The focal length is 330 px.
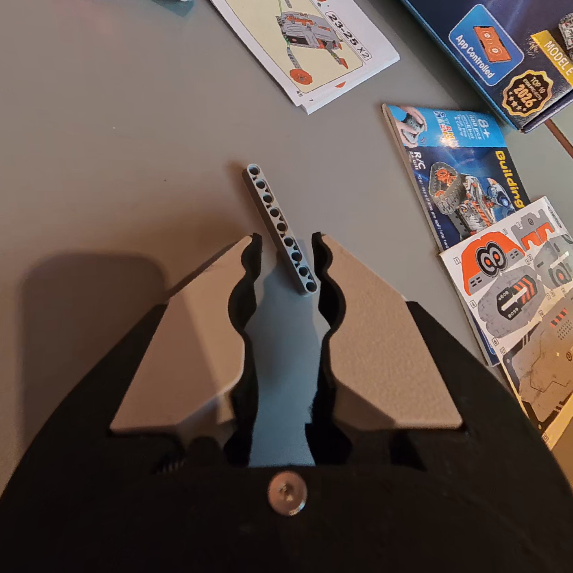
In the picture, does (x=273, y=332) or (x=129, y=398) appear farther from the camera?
(x=273, y=332)

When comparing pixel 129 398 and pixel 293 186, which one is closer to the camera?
pixel 129 398

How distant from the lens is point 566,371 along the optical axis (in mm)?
225

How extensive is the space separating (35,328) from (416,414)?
0.410 ft

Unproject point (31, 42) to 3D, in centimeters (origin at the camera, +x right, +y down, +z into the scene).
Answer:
(-11.3, -10.9, 14.1)

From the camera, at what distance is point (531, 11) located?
8.30 inches

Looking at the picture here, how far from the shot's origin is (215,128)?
0.167 m

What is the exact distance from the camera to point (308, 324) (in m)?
0.160

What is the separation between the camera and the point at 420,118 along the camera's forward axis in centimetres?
23.0

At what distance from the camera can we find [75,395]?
0.072 metres

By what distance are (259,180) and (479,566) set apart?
15.2 centimetres

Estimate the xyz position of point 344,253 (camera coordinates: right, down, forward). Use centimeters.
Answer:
(2.1, -1.2, 11.6)

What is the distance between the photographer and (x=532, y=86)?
230 millimetres

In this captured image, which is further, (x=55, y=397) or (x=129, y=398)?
(x=55, y=397)

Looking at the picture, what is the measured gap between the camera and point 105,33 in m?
0.156

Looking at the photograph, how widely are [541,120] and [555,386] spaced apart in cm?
19.6

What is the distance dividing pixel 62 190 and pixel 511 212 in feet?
0.963
